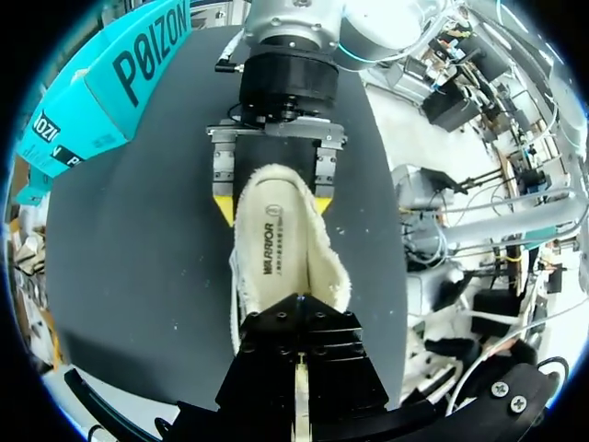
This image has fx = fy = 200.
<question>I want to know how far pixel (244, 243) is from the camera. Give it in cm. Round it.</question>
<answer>18 centimetres</answer>
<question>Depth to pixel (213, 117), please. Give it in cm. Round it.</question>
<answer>23 centimetres</answer>
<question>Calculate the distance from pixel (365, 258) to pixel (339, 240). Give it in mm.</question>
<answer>47 millimetres</answer>
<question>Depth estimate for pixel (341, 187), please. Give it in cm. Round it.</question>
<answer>26 centimetres</answer>
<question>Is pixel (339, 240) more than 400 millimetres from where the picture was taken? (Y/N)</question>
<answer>N</answer>
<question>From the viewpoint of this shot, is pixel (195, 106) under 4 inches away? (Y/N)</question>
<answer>N</answer>
